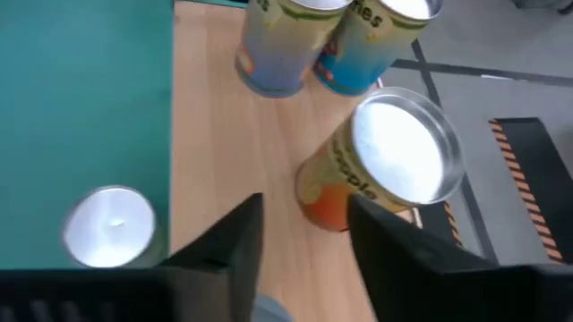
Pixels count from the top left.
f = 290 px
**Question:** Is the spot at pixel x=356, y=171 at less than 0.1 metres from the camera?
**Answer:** Nope

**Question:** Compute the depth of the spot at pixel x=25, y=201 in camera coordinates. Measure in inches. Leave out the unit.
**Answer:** 12.0

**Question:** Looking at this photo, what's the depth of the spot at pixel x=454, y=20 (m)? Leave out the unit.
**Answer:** 2.091

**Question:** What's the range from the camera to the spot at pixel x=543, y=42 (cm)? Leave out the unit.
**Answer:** 230.8

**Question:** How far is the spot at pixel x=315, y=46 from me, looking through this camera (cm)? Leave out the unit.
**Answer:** 19.9

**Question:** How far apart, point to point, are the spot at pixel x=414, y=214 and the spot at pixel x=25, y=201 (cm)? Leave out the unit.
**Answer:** 39.1

